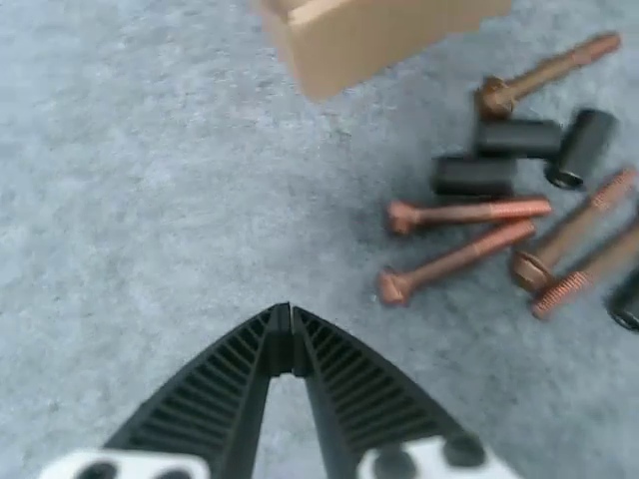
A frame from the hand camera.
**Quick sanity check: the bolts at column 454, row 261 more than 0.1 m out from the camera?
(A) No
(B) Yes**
(B)

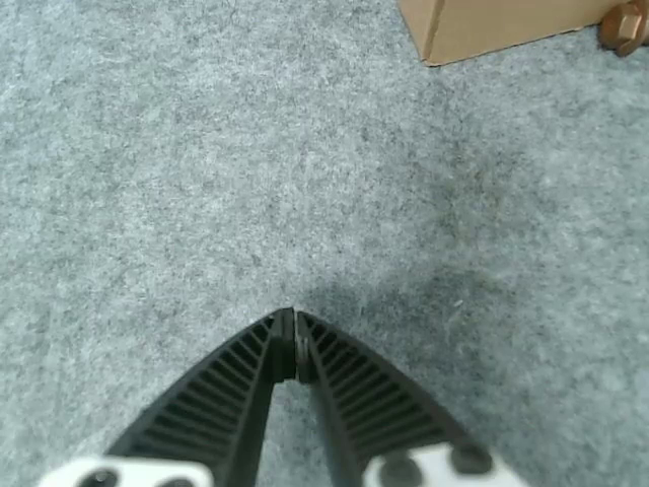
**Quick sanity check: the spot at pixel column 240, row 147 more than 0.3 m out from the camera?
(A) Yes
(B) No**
(B)

